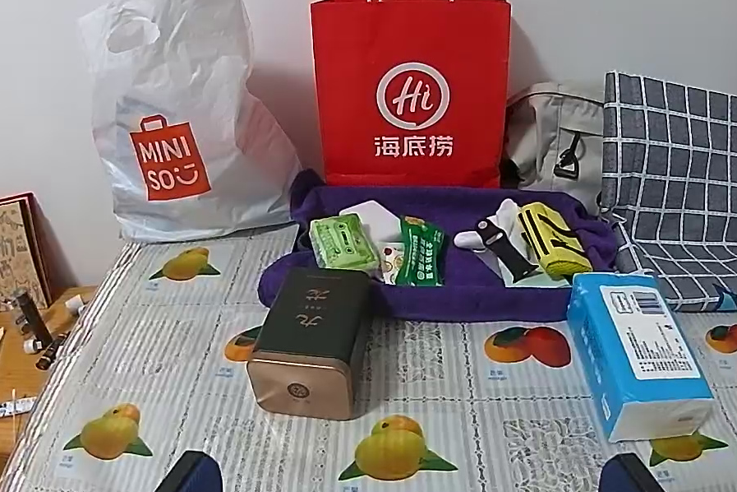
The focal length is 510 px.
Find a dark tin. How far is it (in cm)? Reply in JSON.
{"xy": [309, 342], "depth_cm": 38.4}
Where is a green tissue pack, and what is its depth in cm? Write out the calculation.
Location: (343, 242)
Edge pixels: (314, 253), (371, 241)
Size in pixels = sqrt((371 - 314)**2 + (253 - 241)**2) = 58 px
True size ~ 6.1 cm
Distance = focal length * true size / size in pixels = 510 * 6.1 / 58 = 53.6 cm
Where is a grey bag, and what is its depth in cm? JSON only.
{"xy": [555, 143], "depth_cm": 61.8}
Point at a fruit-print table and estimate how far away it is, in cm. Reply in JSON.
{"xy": [420, 489], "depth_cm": 35.9}
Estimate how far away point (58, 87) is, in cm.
59.0
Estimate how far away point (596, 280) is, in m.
0.457
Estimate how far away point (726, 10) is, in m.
0.573
